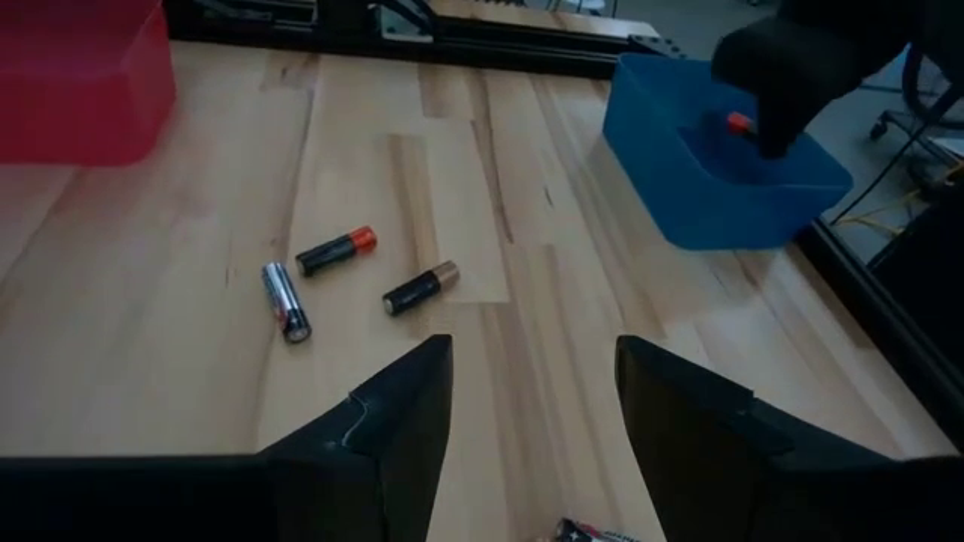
distance, fingertips to the black-and-silver battery at (289, 313): 7 inches
